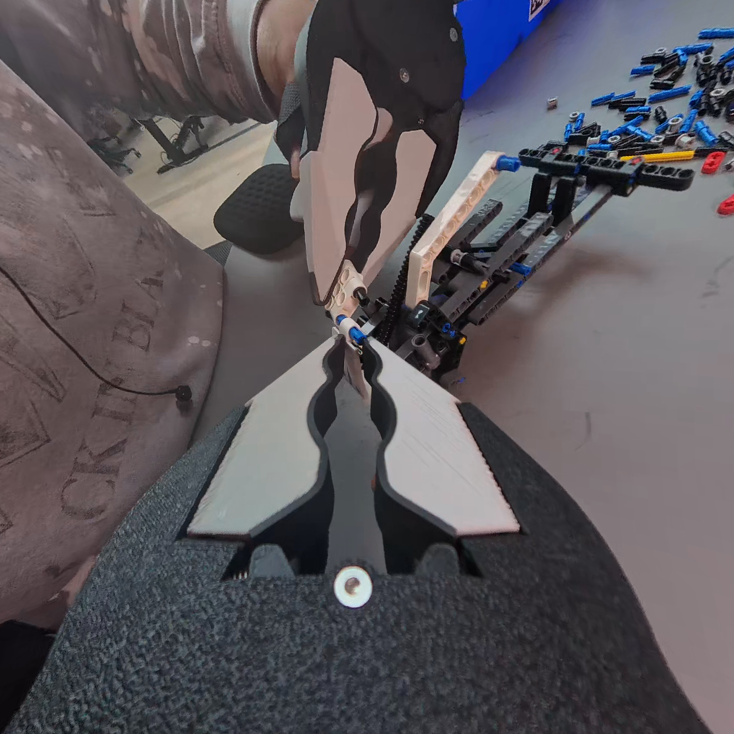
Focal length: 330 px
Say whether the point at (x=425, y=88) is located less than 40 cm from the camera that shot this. Yes
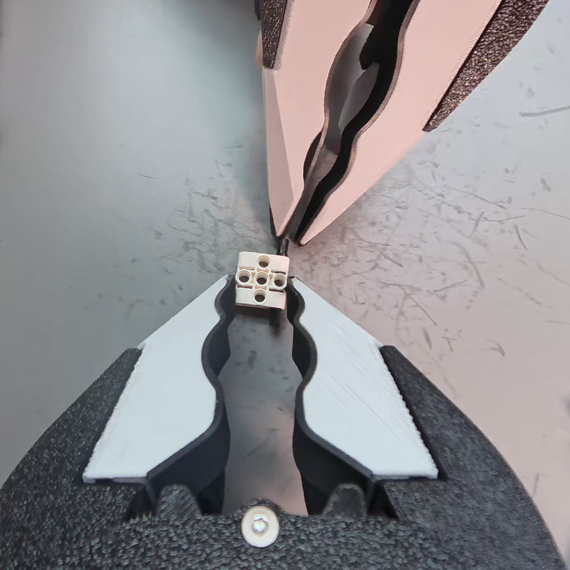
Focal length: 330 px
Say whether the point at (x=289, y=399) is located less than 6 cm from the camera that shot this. No
